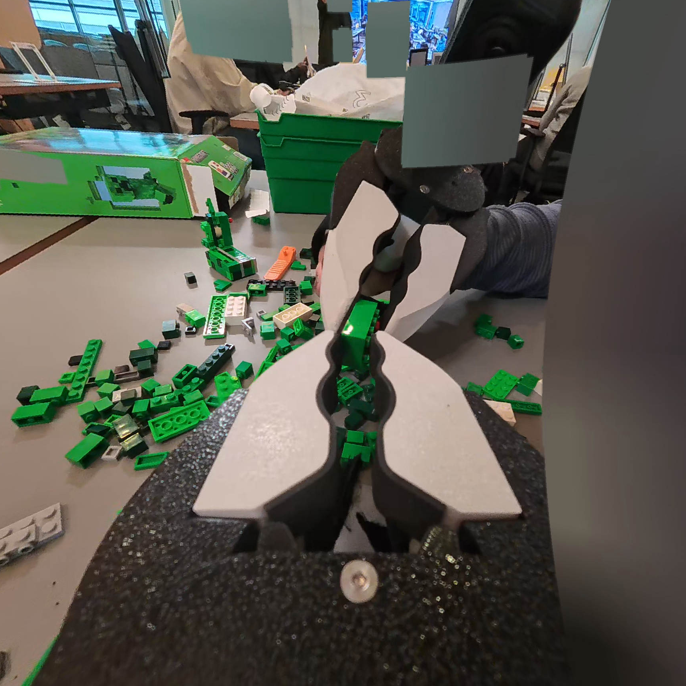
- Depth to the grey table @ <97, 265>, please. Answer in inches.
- 14.2 inches
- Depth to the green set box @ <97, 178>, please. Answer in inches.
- 17.3 inches
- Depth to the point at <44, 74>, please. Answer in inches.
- 80.8 inches
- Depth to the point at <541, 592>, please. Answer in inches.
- 1.9 inches
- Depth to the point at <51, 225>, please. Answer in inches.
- 17.4 inches
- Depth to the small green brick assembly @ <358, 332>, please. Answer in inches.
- 5.1 inches
